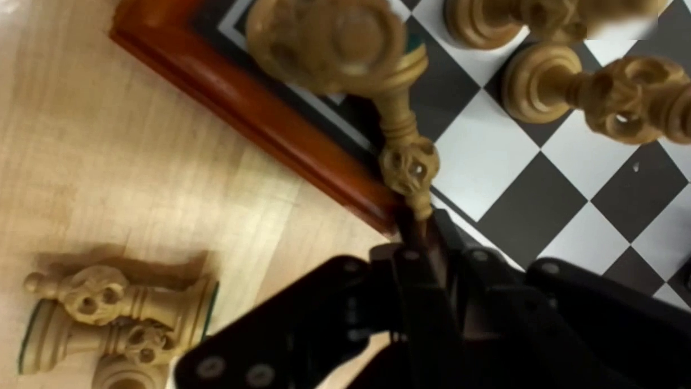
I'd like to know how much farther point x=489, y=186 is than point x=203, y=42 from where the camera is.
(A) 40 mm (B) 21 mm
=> (A) 40 mm
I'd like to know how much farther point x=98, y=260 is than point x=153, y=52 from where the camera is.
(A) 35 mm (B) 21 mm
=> (A) 35 mm
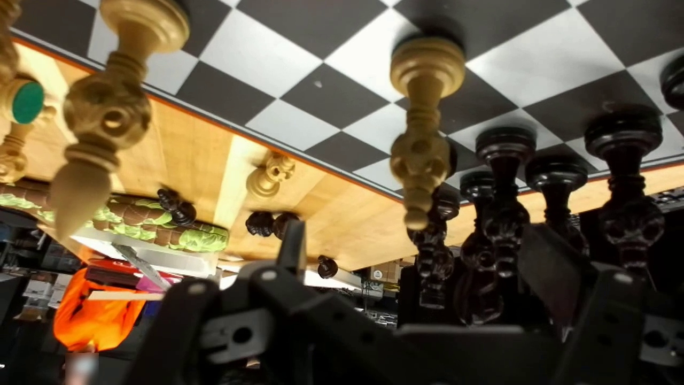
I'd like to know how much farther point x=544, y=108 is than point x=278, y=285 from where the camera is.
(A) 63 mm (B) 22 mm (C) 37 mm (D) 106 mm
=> (A) 63 mm
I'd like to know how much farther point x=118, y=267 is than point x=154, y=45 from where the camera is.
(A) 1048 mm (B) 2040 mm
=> (A) 1048 mm
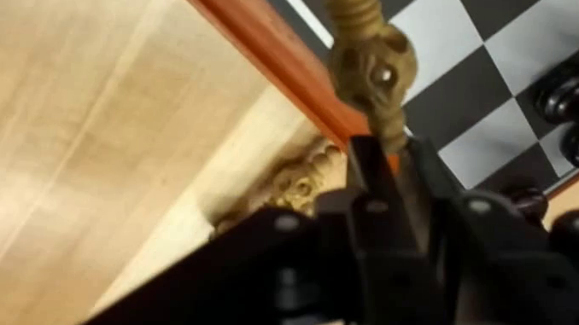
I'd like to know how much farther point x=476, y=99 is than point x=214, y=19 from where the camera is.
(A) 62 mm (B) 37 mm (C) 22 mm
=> (A) 62 mm
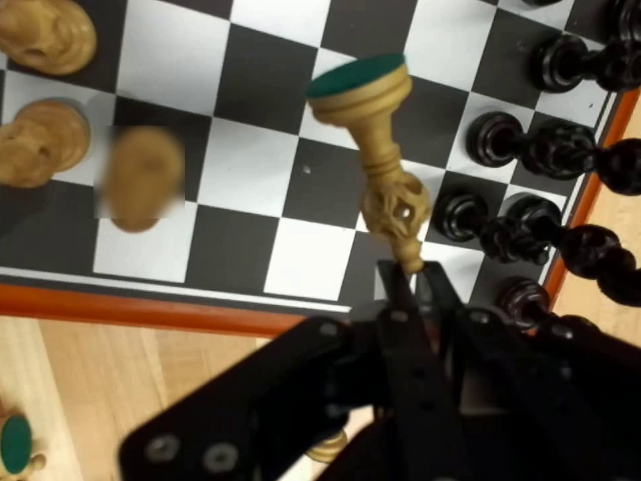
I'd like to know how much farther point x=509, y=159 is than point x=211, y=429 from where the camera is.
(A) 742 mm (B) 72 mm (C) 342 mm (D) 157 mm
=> (D) 157 mm
